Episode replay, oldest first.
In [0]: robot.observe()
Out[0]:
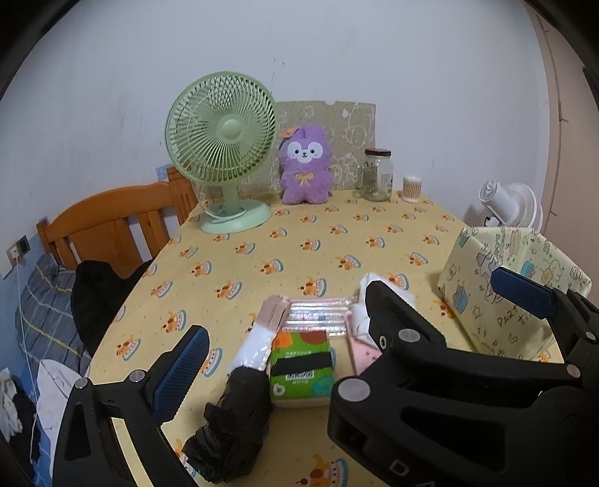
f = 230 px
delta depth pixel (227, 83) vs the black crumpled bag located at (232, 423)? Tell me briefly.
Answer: By about 0.167 m.
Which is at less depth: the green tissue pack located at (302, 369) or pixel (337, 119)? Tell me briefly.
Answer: The green tissue pack located at (302, 369) is closest.
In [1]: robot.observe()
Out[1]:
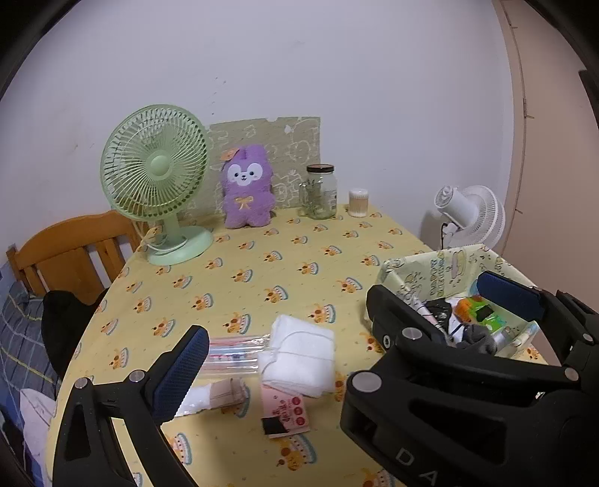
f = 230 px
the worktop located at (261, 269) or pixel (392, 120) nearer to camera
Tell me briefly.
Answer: The worktop located at (261, 269) is the nearer one.
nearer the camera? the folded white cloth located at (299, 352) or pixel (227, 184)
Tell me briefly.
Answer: The folded white cloth located at (299, 352), I think.
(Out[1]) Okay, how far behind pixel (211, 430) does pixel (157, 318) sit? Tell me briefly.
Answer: Roughly 0.132 m farther from the camera.
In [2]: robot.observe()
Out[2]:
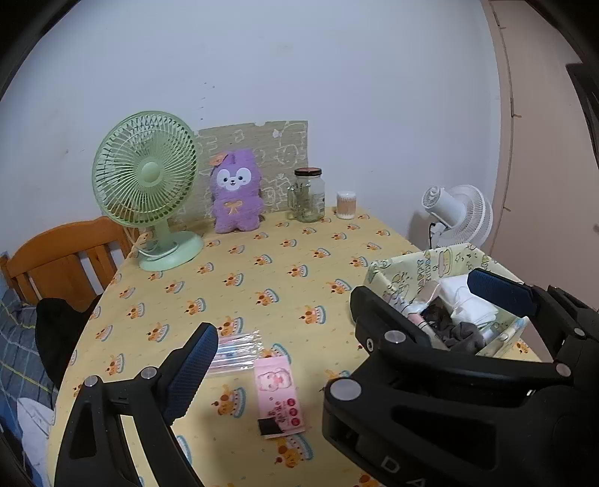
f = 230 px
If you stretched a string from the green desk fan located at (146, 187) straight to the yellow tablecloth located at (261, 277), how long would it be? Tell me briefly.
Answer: 0.260 m or so.
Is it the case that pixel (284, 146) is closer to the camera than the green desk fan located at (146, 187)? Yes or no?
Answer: No.
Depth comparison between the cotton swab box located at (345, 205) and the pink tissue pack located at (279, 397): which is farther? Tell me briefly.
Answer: Looks like the cotton swab box.
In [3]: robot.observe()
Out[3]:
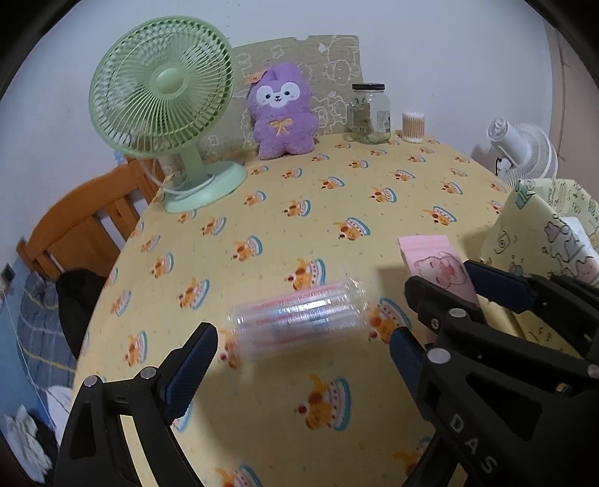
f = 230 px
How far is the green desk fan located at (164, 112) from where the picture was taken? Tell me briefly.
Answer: 0.205 m or so.
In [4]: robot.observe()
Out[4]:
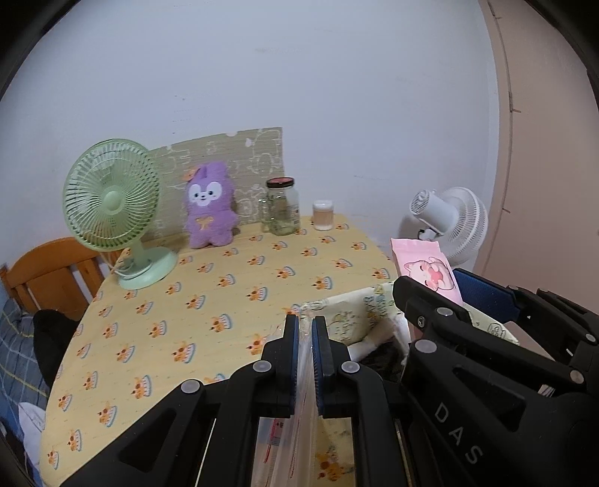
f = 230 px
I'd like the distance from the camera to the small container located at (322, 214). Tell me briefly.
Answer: That's 0.585 m.
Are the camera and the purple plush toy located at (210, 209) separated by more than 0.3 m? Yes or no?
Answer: Yes.
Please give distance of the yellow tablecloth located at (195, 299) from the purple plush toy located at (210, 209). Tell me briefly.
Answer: My estimate is 0.239 m.
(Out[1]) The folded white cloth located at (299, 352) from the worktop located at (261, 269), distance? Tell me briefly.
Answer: About 0.219 m apart.
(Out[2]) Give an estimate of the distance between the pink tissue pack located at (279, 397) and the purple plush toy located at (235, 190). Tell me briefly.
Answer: It comes to 0.475 m.
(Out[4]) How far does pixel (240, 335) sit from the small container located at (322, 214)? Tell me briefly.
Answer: About 0.382 m.
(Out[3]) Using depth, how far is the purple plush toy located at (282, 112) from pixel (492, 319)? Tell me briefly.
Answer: It comes to 0.460 m.
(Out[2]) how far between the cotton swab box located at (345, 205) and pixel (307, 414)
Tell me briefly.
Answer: Around 0.530 m.
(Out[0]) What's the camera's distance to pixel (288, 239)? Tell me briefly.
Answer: 0.421 m from the camera.
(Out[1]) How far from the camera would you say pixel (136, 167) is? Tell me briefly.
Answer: The camera is 0.288 m from pixel (136, 167).
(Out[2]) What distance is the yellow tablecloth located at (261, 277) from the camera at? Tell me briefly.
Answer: 0.399 m, roughly.
